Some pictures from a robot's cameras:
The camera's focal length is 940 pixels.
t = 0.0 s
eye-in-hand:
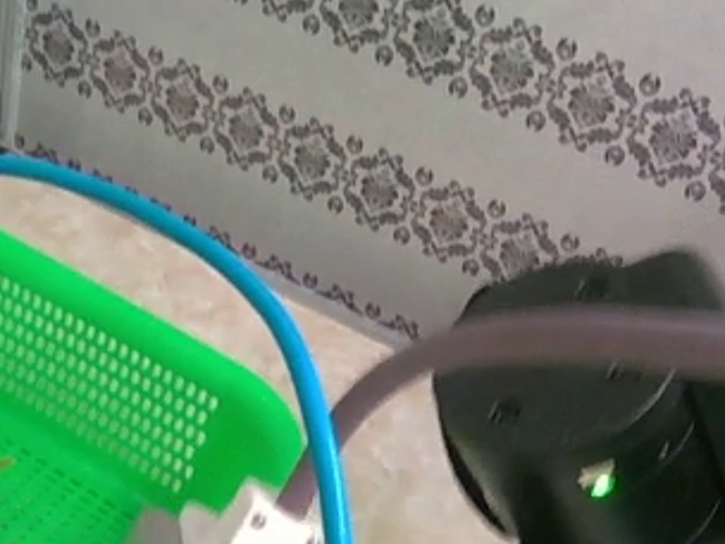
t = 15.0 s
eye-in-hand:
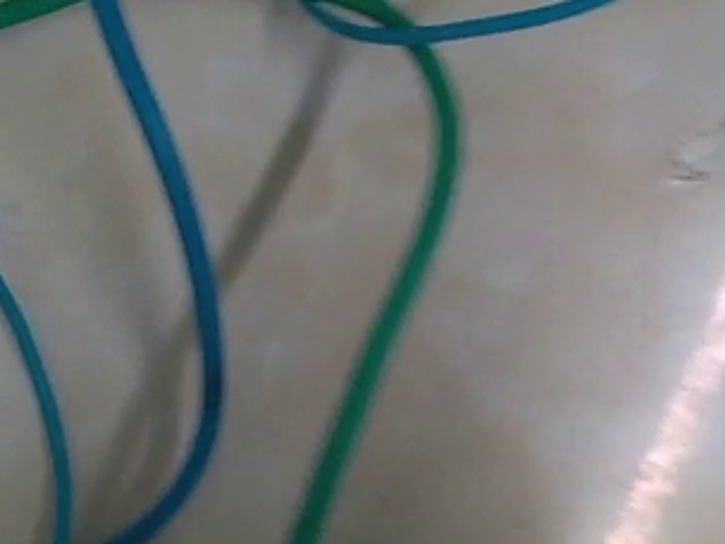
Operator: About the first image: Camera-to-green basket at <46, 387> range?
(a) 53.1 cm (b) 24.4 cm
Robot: a
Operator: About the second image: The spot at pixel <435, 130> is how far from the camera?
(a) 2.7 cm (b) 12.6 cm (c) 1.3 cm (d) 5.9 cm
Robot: b
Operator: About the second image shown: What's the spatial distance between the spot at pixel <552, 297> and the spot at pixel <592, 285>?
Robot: 0.6 cm
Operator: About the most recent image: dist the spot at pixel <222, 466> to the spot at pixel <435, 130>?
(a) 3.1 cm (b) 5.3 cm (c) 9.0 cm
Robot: b
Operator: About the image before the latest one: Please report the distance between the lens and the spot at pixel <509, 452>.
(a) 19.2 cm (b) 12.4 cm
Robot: a
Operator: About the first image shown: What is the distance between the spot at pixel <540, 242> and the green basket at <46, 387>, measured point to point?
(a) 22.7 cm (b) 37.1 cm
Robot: b
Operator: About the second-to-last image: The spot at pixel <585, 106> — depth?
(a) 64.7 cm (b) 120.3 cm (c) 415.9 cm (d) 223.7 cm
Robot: a
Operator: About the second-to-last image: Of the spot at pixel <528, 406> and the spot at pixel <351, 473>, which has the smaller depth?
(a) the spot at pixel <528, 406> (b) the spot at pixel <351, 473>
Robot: a
